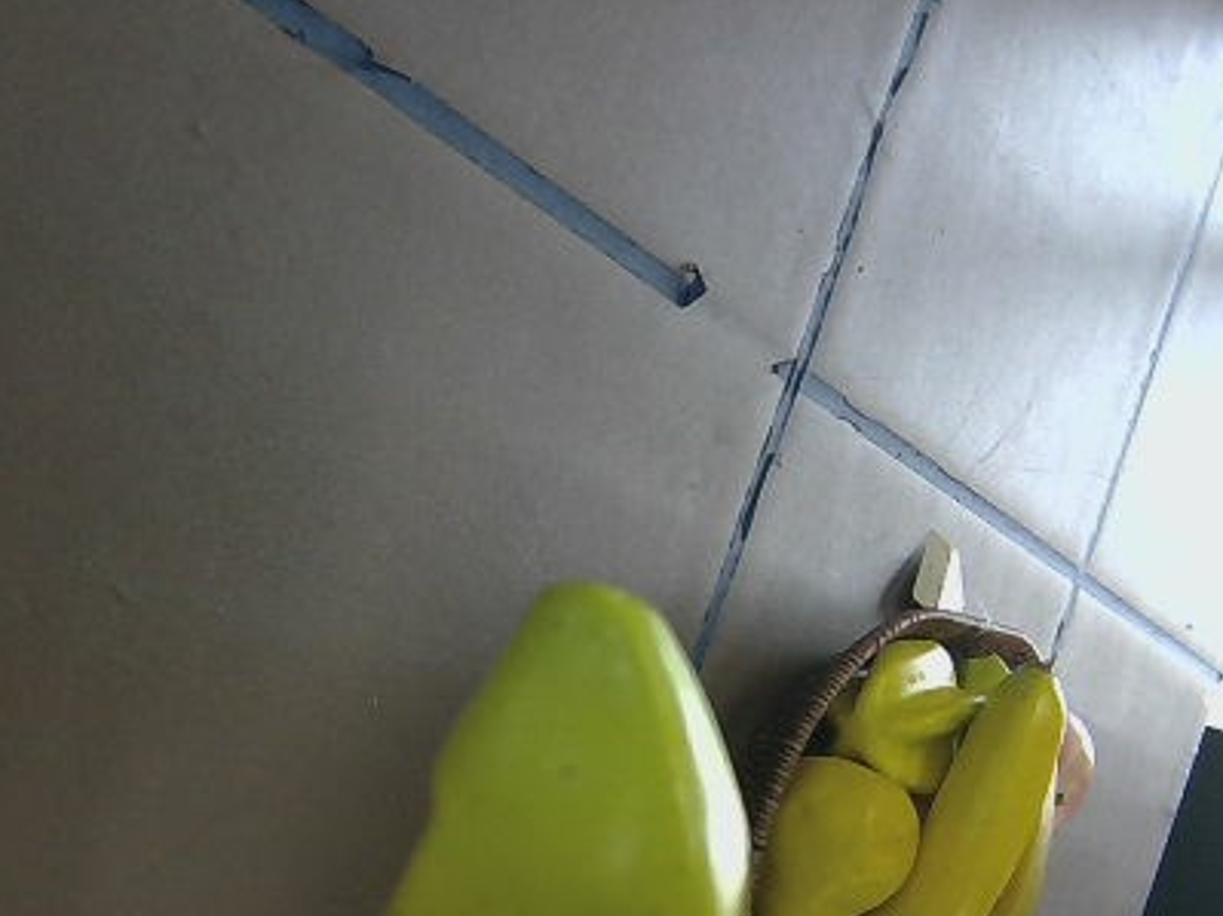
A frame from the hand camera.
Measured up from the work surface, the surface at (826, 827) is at 0.059 m.
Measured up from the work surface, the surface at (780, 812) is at 0.040 m.
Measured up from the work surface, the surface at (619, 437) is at 0.000 m.
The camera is 0.325 m above the work surface.
